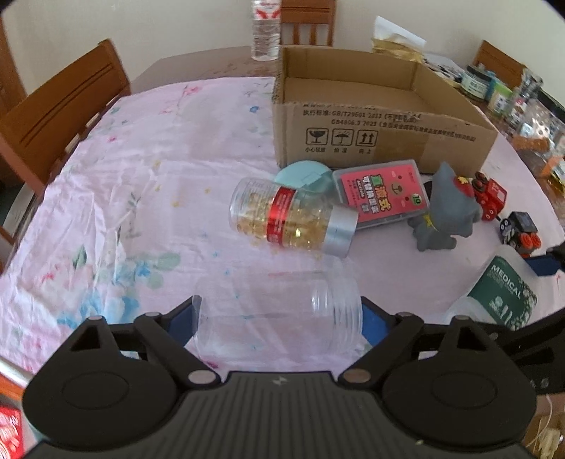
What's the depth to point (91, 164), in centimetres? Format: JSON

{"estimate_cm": 28.2}

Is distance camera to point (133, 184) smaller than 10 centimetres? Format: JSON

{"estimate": false}

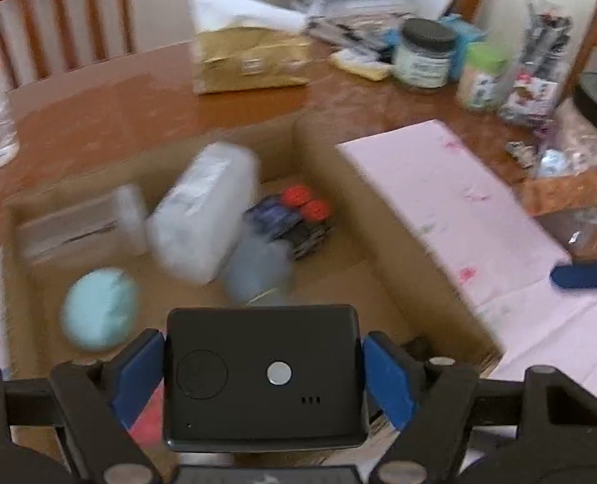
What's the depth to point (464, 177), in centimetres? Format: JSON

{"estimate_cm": 43.9}

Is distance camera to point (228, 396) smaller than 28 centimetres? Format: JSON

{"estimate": true}

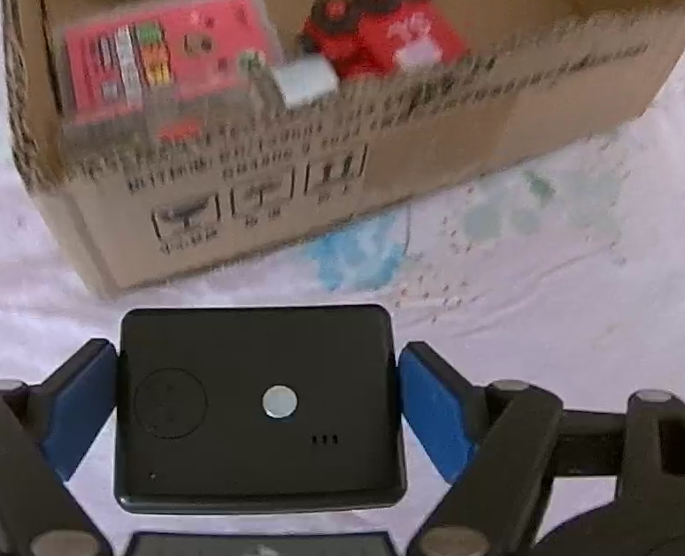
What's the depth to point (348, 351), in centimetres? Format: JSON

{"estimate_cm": 15.3}

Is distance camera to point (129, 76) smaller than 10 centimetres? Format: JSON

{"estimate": false}

